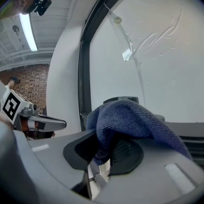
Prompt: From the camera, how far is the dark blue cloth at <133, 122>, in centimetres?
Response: approximately 7.5 centimetres

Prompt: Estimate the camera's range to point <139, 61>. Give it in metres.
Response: approximately 0.125 metres

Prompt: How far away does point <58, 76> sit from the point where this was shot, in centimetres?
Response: approximately 45.4 centimetres

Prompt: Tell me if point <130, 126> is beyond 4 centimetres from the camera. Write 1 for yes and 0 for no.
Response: 1

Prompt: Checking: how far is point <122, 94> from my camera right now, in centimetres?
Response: approximately 19.6 centimetres

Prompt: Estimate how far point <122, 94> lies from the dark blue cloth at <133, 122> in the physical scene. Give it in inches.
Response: approximately 5.3 inches

